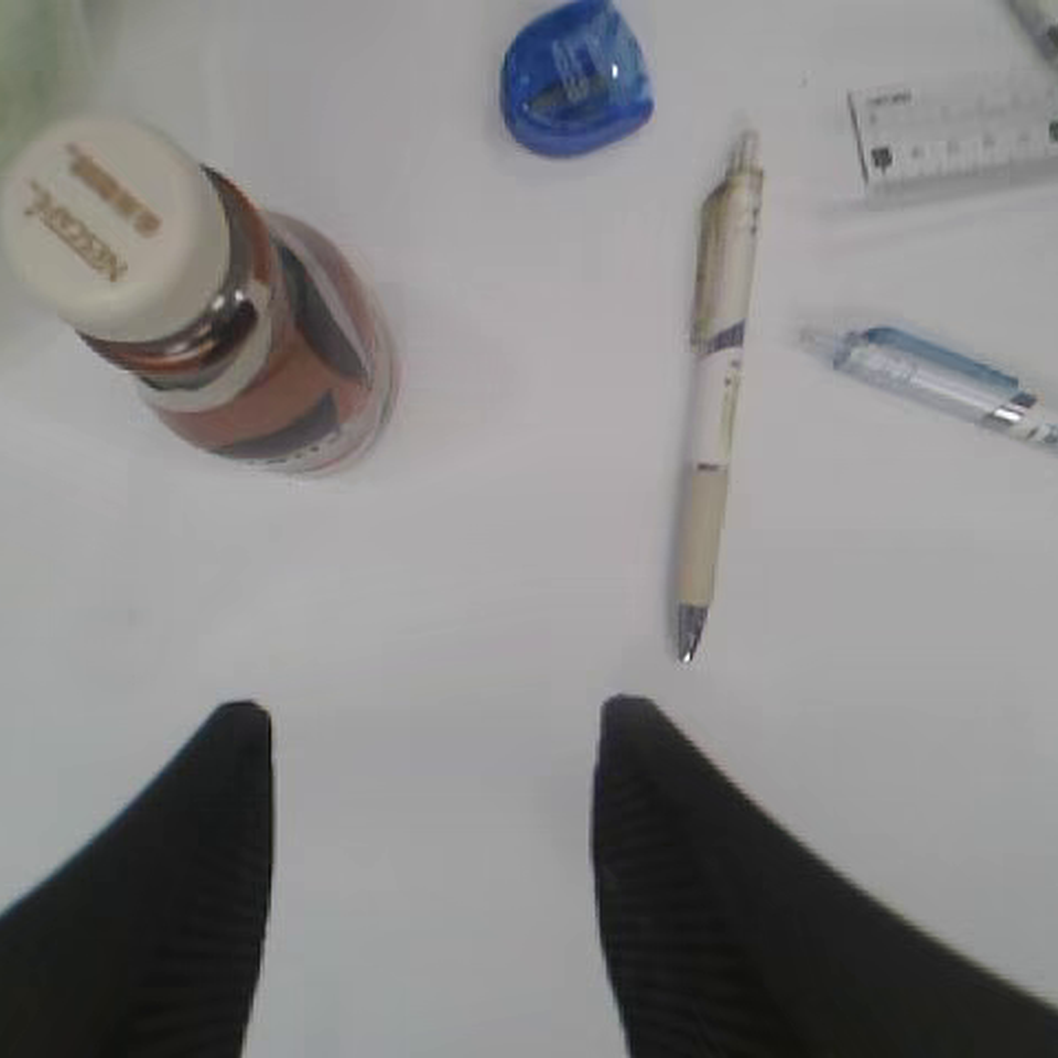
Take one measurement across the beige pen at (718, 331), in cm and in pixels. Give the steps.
Real size ~ 14.6 cm
Edge pixels: (682, 659), (739, 142)
Size in pixels = sqrt((739 - 682)**2 + (659 - 142)**2) = 520 px
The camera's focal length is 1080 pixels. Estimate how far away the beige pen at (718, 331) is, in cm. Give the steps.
Depth = focal length * real size / size in pixels = 1080 * 14.6 / 520 = 30.3 cm
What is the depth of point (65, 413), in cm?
32.5
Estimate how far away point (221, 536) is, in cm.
32.0
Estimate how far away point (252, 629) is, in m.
0.318
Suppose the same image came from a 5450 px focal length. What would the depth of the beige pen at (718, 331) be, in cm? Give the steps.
Depth = focal length * real size / size in pixels = 5450 * 14.6 / 520 = 153.0 cm
